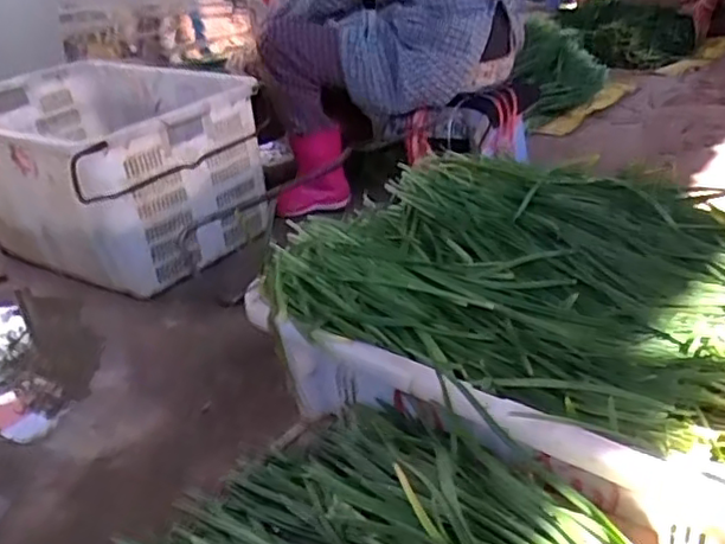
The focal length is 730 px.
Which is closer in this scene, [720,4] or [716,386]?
[716,386]

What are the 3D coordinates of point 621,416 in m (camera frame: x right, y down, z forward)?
(0.230, 0.128, 0.613)

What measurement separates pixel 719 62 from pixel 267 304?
86.67 inches

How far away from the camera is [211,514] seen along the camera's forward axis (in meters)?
0.647

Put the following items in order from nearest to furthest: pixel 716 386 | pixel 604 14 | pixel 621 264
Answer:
pixel 716 386
pixel 621 264
pixel 604 14

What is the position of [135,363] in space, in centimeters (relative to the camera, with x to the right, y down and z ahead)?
(-40.8, 17.3, 140.0)

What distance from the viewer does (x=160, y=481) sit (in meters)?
1.103

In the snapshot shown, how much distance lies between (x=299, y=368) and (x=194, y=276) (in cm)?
88.8

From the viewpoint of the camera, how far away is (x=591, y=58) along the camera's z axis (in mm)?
2328

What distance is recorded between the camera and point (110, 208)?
1489mm

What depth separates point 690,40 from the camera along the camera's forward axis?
247.6 centimetres

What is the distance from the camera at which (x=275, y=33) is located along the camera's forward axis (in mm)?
1613

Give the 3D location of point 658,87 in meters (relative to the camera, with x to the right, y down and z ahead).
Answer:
(0.939, -0.583, 2.265)

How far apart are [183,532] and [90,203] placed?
3.226ft

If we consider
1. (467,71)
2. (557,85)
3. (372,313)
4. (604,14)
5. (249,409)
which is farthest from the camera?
(604,14)

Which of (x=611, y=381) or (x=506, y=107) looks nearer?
(x=611, y=381)

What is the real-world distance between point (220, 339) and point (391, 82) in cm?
67.6

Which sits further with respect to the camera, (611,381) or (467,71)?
(467,71)

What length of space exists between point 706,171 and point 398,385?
4.764ft

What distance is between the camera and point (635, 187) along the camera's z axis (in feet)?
2.943

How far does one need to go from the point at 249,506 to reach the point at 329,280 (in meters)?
0.228

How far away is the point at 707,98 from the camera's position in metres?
2.132

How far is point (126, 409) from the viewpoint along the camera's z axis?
50.47 inches
